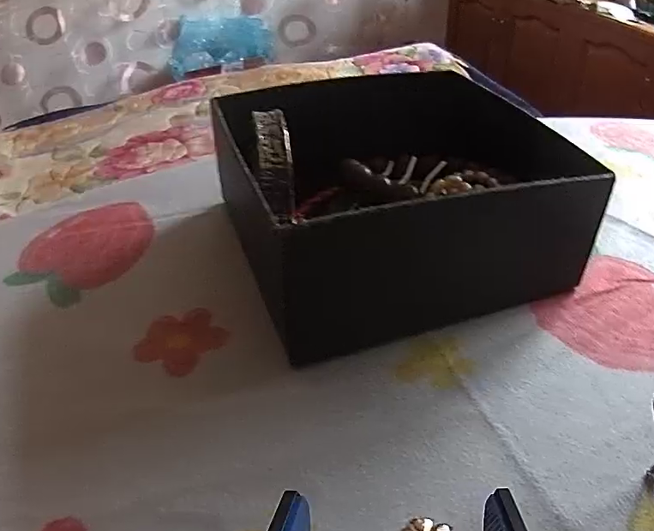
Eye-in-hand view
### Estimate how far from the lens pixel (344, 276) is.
Roughly 158 millimetres

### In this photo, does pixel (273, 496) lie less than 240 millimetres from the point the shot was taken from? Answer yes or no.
Yes

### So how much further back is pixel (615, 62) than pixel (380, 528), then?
Roughly 1235 millimetres

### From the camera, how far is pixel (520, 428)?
Roughly 152 millimetres

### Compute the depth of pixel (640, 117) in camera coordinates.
Roughly 1323 millimetres

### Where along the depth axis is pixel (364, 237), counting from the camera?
Roughly 152 millimetres

